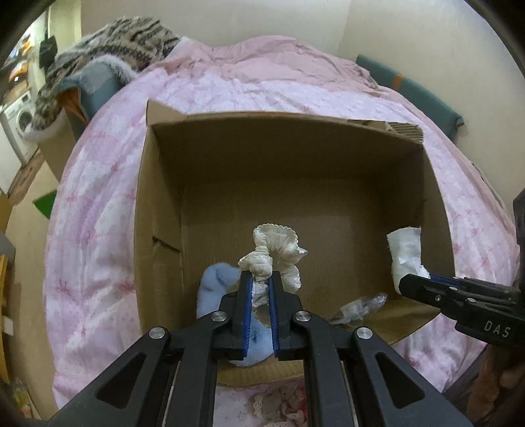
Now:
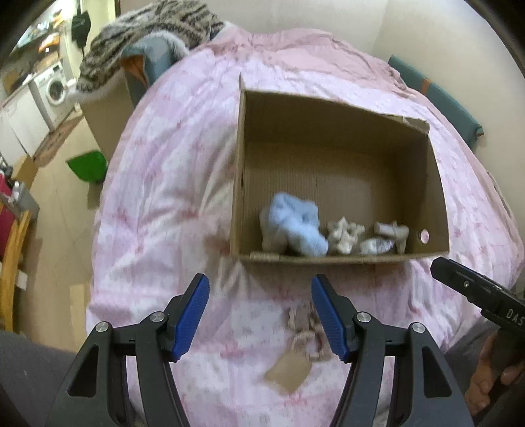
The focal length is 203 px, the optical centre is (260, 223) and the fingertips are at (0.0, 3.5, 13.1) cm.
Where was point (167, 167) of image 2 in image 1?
[100, 227]
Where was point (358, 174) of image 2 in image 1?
[331, 208]
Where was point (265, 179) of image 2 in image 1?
[206, 236]
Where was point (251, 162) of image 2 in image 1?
[188, 214]
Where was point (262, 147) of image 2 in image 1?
[200, 193]
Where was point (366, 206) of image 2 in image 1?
[345, 250]
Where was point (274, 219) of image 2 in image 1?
[202, 308]
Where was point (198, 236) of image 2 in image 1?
[135, 320]
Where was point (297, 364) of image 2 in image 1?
out of view
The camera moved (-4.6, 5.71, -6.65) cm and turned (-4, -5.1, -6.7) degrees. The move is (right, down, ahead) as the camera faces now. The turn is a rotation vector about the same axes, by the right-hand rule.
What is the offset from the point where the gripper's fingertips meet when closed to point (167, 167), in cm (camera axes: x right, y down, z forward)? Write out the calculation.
Same point in image 1: (100, 227)
Lens distortion: too large to triangulate
Depth ≈ 29.6 cm
Right of the camera ≈ -15.1 cm
Down from the camera ≈ -9.1 cm
Offset = (right, down, depth) − fingertips = (-15.1, -9.1, 29.6) − (0.0, 3.5, 13.1) = (-15.1, -12.6, 16.5) cm
Would closing now pinch that exact spot? no
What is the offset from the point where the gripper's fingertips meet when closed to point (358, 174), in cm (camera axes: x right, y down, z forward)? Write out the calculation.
Same point in image 1: (331, 208)
Lens distortion: too large to triangulate
Depth ≈ 29.7 cm
Right of the camera ≈ 16.0 cm
Down from the camera ≈ -8.0 cm
Offset = (right, down, depth) − fingertips = (16.0, -8.0, 29.7) − (0.0, 3.5, 13.1) = (16.0, -11.5, 16.6) cm
Would closing now pinch that exact spot? no
